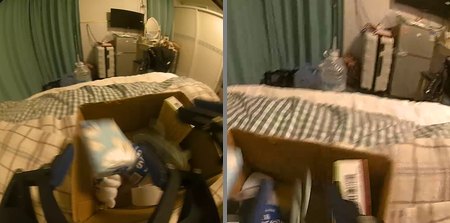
How far into the scene is the spot at <227, 25>, counting from the camera?
A: 258.3 cm
B: 121.0 cm
C: 551.4 cm

B

how far apart the spot at <297, 135> and the spot at <227, 25>
A: 142.0 cm
B: 73.4 cm
C: 274.5 cm

A

Does the spot at <390, 134> lie beyond 59 cm of the camera?
A: No
B: Yes

A

I want to know how far the spot at <290, 94> is from the spot at <439, 63>.
A: 177.3 cm
B: 347.6 cm

A

